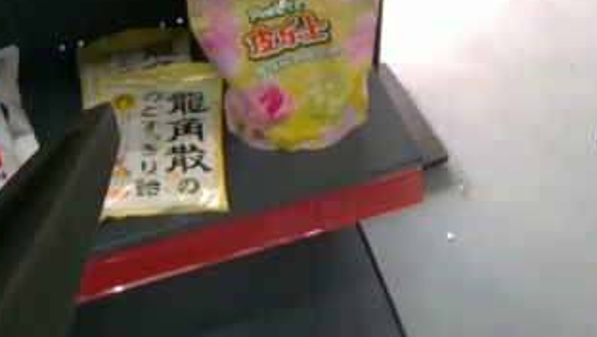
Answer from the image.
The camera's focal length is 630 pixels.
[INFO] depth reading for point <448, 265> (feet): 4
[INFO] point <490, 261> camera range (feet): 4
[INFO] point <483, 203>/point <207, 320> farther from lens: point <483, 203>
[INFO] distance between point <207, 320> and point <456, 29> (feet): 3
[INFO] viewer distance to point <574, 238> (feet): 4
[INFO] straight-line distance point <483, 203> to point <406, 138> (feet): 2
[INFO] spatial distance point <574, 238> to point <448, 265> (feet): 1
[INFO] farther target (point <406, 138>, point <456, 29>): point <456, 29>
